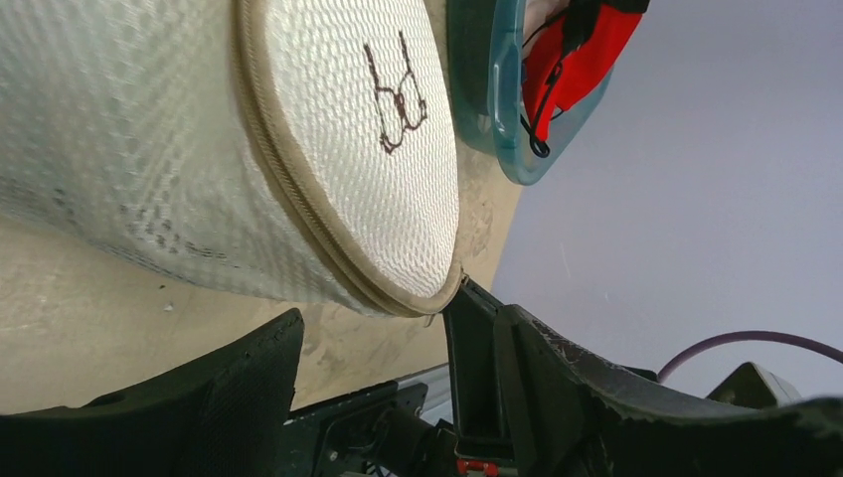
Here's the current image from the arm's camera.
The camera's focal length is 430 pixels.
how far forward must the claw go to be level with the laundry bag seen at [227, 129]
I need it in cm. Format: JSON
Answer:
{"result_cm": 0.6}
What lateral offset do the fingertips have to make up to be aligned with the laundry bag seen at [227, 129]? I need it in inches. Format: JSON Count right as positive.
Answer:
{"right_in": -1.6}
